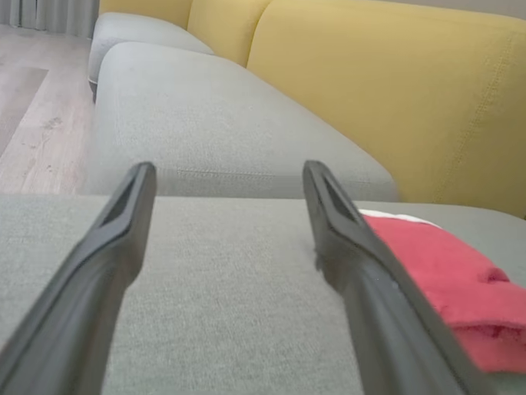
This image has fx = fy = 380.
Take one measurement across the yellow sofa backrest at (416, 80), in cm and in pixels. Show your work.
Real size ≈ 42.7 cm
Opposite edges: (401, 194), (426, 7)
Size in pixels = sqrt((426 - 401)^2 + (194 - 7)^2) = 189 px
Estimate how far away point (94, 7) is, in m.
3.261
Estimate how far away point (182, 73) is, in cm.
102.6
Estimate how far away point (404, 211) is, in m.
0.512
